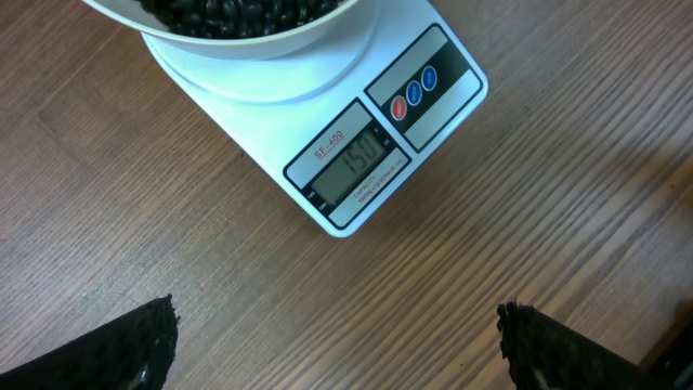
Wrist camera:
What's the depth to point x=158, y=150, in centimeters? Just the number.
22.9
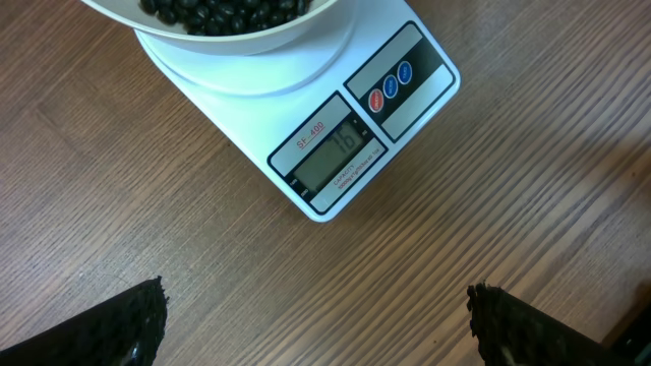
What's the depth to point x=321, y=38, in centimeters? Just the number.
20.7
